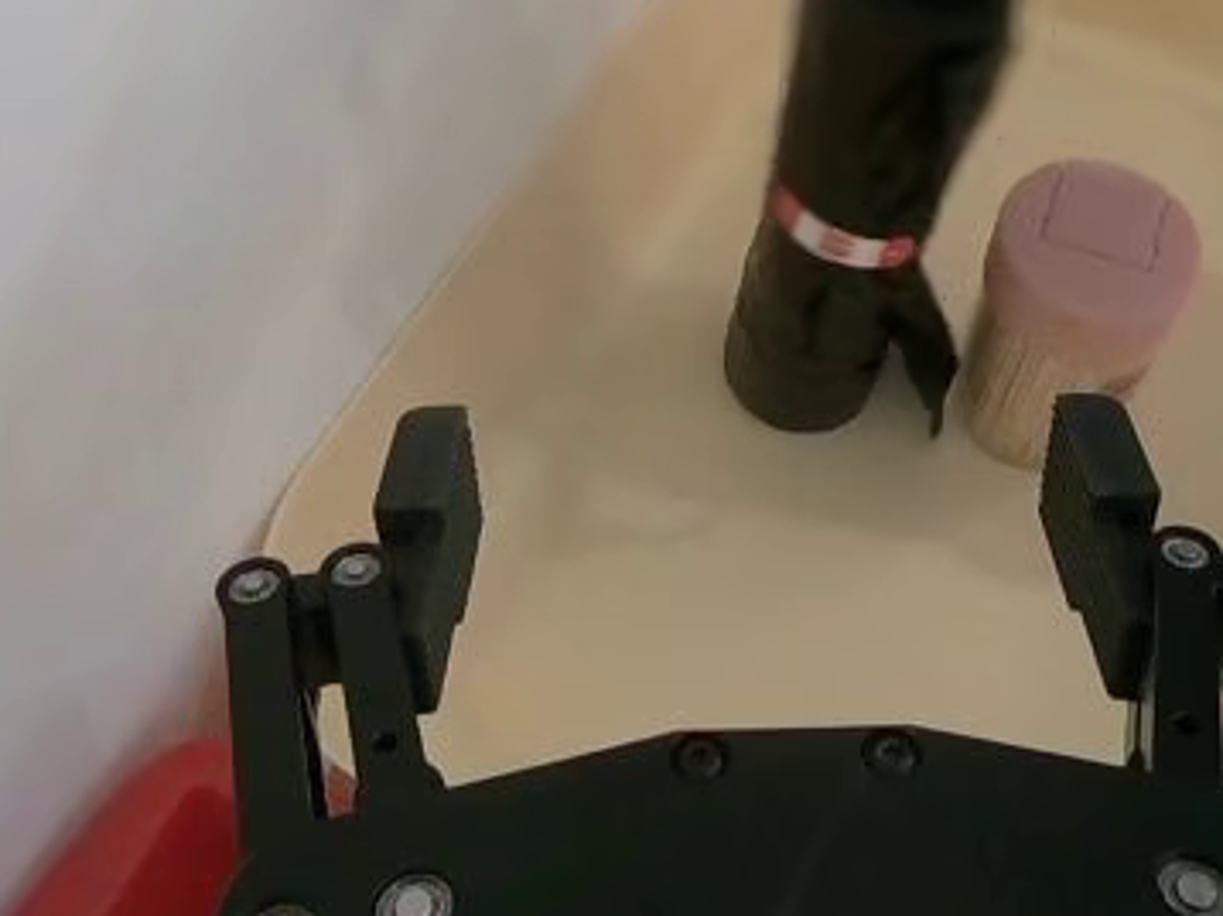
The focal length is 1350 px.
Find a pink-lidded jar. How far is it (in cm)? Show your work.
Position in the image: (1091, 268)
Edge pixels: (984, 273), (1152, 357)
Apparent size = √((1152 − 984)² + (357 − 273)²) = 188 px
Real size ≈ 4.7 cm
Depth = focal length × real size ÷ apparent size = 1350 × 4.7 ÷ 188 = 33.8 cm
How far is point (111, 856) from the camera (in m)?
0.252
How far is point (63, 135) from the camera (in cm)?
20.7
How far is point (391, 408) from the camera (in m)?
0.340
